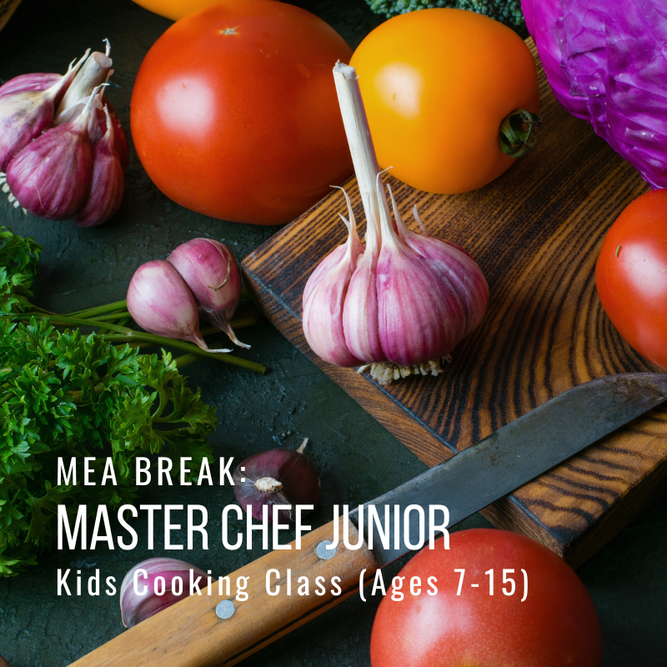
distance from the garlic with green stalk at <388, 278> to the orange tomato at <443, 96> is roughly sixty-six millimetres
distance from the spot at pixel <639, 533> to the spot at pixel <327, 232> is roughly one hundred forty-one millimetres
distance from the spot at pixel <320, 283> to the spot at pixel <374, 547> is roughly seventy-eight millimetres
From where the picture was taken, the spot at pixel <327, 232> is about three hundred seventy-three millimetres away.
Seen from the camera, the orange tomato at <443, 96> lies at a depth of three hundred forty-three millimetres.
